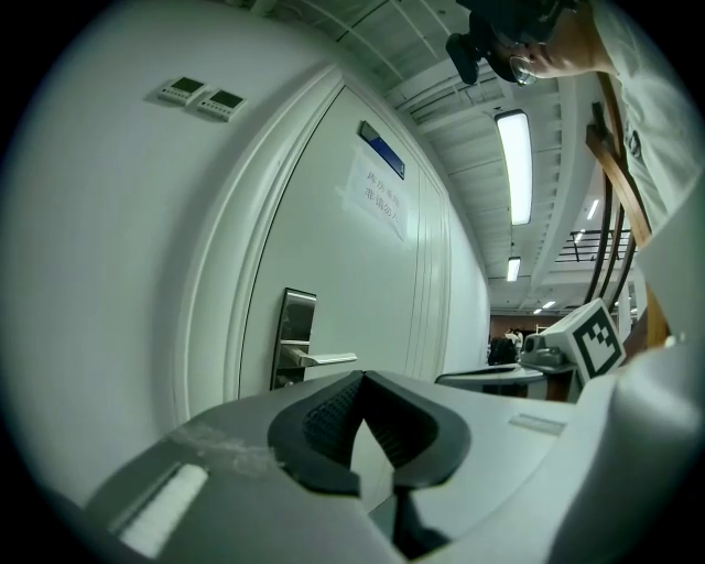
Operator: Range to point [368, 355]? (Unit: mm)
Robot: 464 mm.
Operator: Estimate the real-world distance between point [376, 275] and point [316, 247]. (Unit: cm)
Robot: 20.8 cm.
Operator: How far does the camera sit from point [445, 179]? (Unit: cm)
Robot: 116.9 cm.
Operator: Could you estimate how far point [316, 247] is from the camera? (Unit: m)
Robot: 0.367 m.
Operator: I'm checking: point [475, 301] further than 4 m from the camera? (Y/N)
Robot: N.
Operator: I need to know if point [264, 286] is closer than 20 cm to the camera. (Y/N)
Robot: N.
